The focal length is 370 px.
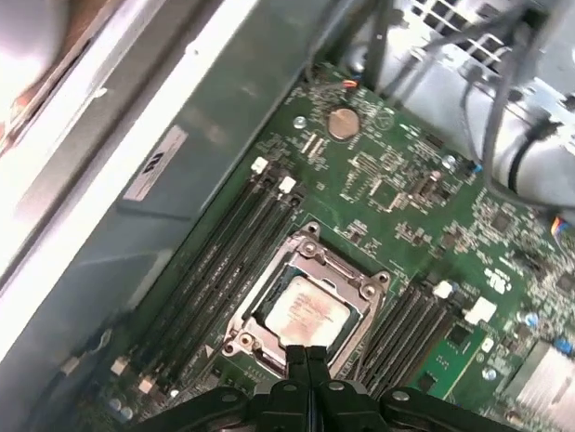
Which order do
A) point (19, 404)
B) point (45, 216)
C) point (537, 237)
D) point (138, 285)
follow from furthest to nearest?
point (537, 237)
point (138, 285)
point (19, 404)
point (45, 216)

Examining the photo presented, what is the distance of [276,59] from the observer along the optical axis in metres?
0.177

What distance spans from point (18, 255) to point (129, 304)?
149mm

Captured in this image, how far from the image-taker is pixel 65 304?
137mm

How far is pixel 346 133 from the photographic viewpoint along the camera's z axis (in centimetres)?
23.6

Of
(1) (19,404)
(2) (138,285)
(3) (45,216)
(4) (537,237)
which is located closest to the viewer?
(3) (45,216)

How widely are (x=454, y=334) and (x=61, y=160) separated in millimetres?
224

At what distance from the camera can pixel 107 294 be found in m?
0.177

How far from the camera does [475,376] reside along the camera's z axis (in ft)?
0.782

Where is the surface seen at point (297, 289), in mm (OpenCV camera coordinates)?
(6, 46, 229)

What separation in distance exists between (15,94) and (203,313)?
0.198m

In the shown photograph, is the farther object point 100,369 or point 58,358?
point 100,369

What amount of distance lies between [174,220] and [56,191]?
0.106 meters

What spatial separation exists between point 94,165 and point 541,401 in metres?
0.282

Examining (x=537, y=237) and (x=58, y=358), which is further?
(x=537, y=237)

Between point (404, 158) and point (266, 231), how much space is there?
0.102 meters

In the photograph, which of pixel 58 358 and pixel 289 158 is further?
pixel 289 158

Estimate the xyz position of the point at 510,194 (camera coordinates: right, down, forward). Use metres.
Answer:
(0.144, -0.014, 0.238)

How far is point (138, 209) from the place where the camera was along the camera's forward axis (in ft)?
0.458

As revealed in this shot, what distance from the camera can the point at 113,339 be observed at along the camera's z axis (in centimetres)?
22.6

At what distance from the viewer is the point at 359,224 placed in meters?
0.240

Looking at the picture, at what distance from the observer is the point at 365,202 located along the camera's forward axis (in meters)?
0.241

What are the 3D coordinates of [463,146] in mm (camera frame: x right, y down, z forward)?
(122, -48, 256)
